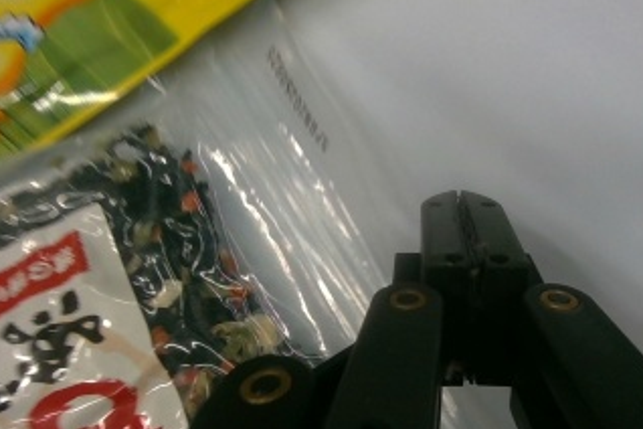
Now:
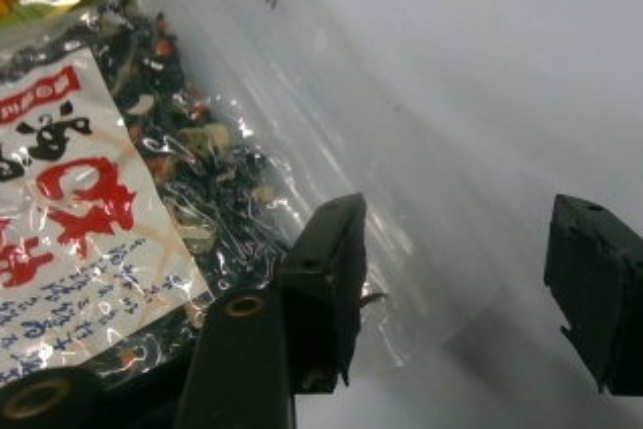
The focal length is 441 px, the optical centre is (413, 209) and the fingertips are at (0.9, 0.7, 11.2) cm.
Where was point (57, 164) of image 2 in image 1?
[57, 391]
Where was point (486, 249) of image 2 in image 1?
out of view
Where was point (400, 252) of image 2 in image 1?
out of view
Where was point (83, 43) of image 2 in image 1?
[91, 197]
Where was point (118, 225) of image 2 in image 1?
out of view
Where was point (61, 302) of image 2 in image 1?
out of view
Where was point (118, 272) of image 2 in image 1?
out of view
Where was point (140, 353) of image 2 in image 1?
out of view
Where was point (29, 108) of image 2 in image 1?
[20, 297]
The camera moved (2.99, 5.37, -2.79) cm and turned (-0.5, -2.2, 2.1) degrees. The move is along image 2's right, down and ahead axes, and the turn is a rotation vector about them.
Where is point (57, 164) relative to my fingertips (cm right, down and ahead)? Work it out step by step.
In image 1: (57, 391)
Lens distortion: small
Without the rotation = (57, 391) rotated by (0.5, 2.2, -2.1) degrees = (92, 393)
Parallax in y = 393 - 164 = 229 px
Pixels from centre = 393 - 209 = 184 px
Depth = (focal length · move down - pixels from centre · move ahead) / parallax = (441 · 5.37 - 184 · (-2.79)) / 229 = (2368.17 - (-513.36)) / 229 = 2881.53 / 229 = 12.6 cm
Right of the camera = (x - centre x) · depth / focal length = (57 - 413) · 12.6 / 441 = -10.2 cm
Down from the camera = (y - centre y) · depth / focal length = (164 - 209) · 12.6 / 441 = -1.3 cm
From the fingertips = (right, down, depth) - fingertips = (-10.2, -1.3, 12.6) - (0.9, 0.7, 11.2) = (-11.1, -2.0, 1.4) cm
Would the fingertips close on that exact spot? no
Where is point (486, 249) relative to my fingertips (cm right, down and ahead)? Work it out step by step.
In image 1: out of view, so can't triangulate
Depth ≈ 13.0 cm
Right of the camera = (x - centre x) · depth / focal length = (486 - 413) · 13.0 / 441 = 2.2 cm
Down from the camera = (y - centre y) · depth / focal length = (249 - 209) · 13.0 / 441 = 1.2 cm
From the fingertips = (right, down, depth) - fingertips = (2.2, 1.2, 13.0) - (0.9, 0.7, 11.2) = (1.3, 0.5, 1.8) cm
Would the fingertips close on that exact spot? no
